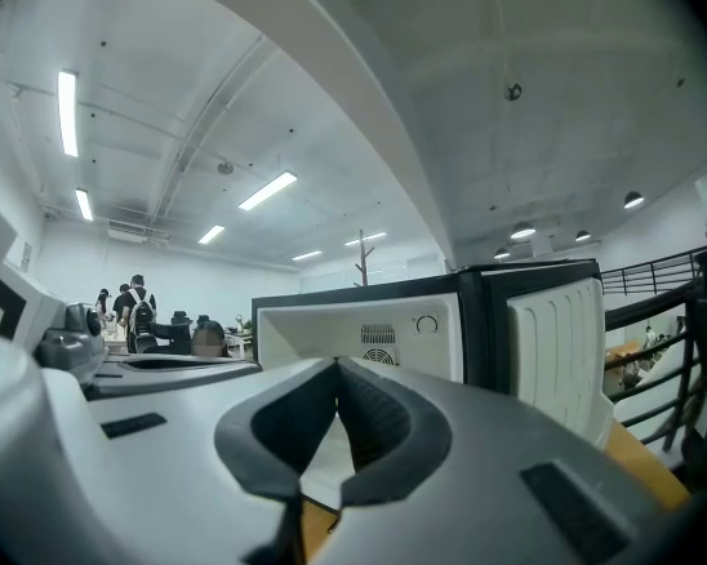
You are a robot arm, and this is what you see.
**Question:** Now find how far the point at (192,360) is from the point at (399,213). Report lengths in m.
**Answer:** About 5.23m.

**Question:** Say which is nearer to the lens: the point at (192,360) or the point at (354,237).
**Answer:** The point at (192,360).

**Question:** Tell me which of the point at (281,139) and the point at (470,357) sits nearer to the lens.
**Answer:** The point at (470,357).

